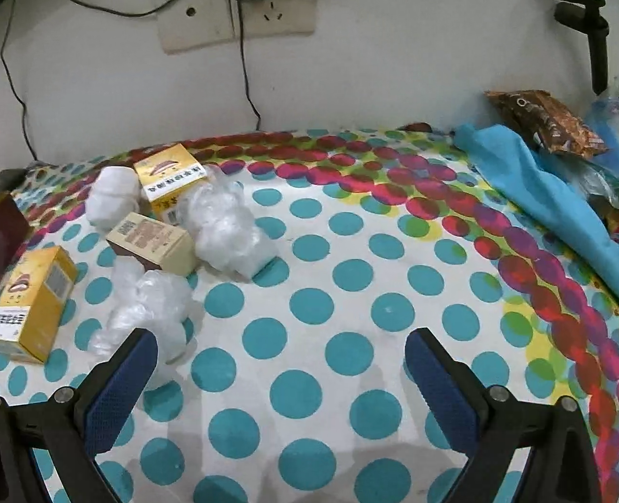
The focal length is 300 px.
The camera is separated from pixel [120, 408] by 0.069 m.
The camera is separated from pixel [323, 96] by 0.302 m.
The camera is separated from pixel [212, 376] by 0.133 m.
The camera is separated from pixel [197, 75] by 0.276 m.
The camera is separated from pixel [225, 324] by 0.155 m.
